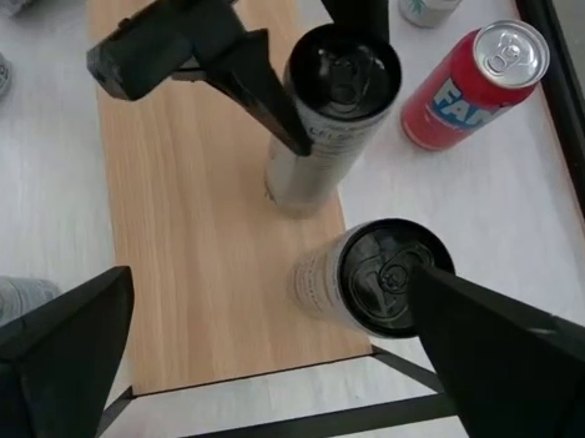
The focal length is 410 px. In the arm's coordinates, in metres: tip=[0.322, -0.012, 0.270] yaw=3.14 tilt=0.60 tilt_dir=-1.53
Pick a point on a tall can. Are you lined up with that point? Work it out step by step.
Tall can: at (488, 75)
Where the gripper would land, going straight down: (258, 312)
Gap right in the image ≈ 0.166 m
Gap up in the image ≈ 0.163 m
Image right, in the arm's axes = (cos(yaw), sin(yaw)) = (cos(3.14), sin(3.14)) = (-1.000, 0.002)
Image up, in the arm's axes = (-sin(yaw), cos(yaw)) = (-0.002, -1.000)
Move = gap right × image right + gap up × image up = 0.166 × (-1.000, 0.002) + 0.163 × (-0.002, -1.000) = (-0.166, -0.163) m
Goal = tip + move = (0.322, -0.012) + (-0.166, -0.163) = (0.156, -0.175) m
Distance to move = √((-0.166)² + (-0.163)²) = 0.233 m
Lined up (within 0.02 m)? 0.233 ≥ 0.02, so no
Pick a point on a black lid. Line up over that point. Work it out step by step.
Black lid: at (393, 245)
Where the gripper would land, going straight down: (258, 312)
Gap right in the image ≈ 0.061 m
Gap up in the image ≈ 0.026 m
Image right, in the arm's axes = (cos(yaw), sin(yaw)) = (cos(3.14), sin(3.14)) = (-1.000, 0.002)
Image up, in the arm's axes = (-sin(yaw), cos(yaw)) = (-0.002, -1.000)
Move = gap right × image right + gap up × image up = 0.061 × (-1.000, 0.002) + 0.026 × (-0.002, -1.000) = (-0.061, -0.026) m
Goal = tip + move = (0.322, -0.012) + (-0.061, -0.026) = (0.261, -0.038) m
Distance to move = √((-0.061)² + (-0.026)²) = 0.066 m
Lined up before the move (within 0.02 m)? 0.066 ≥ 0.02, so no
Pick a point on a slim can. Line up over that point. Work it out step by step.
Slim can: at (343, 64)
Where the gripper would land, going straight down: (258, 312)
Gap right in the image ≈ 0.041 m
Gap up in the image ≈ 0.115 m
Image right, in the arm's axes = (cos(yaw), sin(yaw)) = (cos(3.14), sin(3.14)) = (-1.000, 0.002)
Image up, in the arm's axes = (-sin(yaw), cos(yaw)) = (-0.002, -1.000)
Move = gap right × image right + gap up × image up = 0.041 × (-1.000, 0.002) + 0.115 × (-0.002, -1.000) = (-0.041, -0.115) m
Goal = tip + move = (0.322, -0.012) + (-0.041, -0.115) = (0.281, -0.127) m
Distance to move = √((-0.041)² + (-0.115)²) = 0.122 m
Lined up before the move (within 0.02 m)? 0.122 ≥ 0.02, so no
